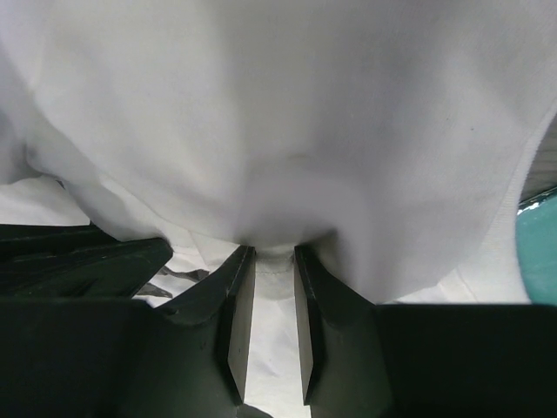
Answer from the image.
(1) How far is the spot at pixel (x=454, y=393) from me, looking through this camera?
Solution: 3.0 centimetres
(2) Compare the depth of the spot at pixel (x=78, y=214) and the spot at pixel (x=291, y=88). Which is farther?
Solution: the spot at pixel (x=78, y=214)
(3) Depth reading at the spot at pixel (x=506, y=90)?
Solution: 8.0 centimetres
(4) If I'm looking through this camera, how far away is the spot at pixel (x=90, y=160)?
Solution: 14.0 centimetres
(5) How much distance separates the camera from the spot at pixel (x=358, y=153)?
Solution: 10.4 centimetres
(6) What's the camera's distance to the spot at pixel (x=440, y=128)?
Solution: 9.0 centimetres
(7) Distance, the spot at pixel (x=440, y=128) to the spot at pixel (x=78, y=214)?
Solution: 19.4 centimetres
